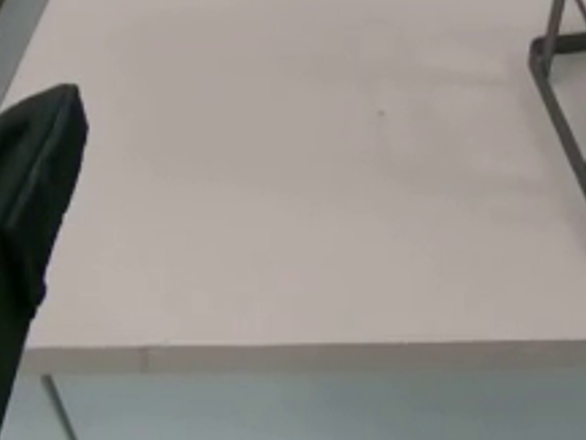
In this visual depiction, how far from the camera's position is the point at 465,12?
1.609 ft

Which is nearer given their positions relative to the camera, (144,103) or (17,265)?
(17,265)

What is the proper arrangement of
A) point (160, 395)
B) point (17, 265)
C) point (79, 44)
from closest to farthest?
point (17, 265) → point (160, 395) → point (79, 44)

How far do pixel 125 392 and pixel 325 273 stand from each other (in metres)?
0.091

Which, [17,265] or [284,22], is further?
[284,22]

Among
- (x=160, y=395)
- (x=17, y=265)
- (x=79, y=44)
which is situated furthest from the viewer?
(x=79, y=44)

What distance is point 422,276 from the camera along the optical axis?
1.201 feet

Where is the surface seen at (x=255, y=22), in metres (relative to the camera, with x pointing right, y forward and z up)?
(-0.020, 0.492, 0.112)

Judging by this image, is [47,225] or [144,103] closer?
[47,225]

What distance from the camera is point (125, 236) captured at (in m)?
0.389

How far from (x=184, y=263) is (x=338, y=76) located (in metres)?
0.140

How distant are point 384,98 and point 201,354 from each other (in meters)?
0.171

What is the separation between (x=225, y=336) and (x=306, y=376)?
0.036 meters

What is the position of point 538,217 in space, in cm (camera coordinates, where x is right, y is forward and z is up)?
(10.9, 38.3, 0.2)

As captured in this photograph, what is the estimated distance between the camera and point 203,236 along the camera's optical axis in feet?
1.269

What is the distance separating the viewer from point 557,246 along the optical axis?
37.2cm

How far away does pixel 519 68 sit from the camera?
1.492 feet

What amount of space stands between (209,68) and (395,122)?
10.5cm

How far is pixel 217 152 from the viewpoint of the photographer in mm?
422

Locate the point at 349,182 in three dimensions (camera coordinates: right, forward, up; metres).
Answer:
(0.027, 0.406, 0.019)

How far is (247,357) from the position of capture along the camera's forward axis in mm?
343

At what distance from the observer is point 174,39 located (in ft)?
1.583

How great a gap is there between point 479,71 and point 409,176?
0.288 ft
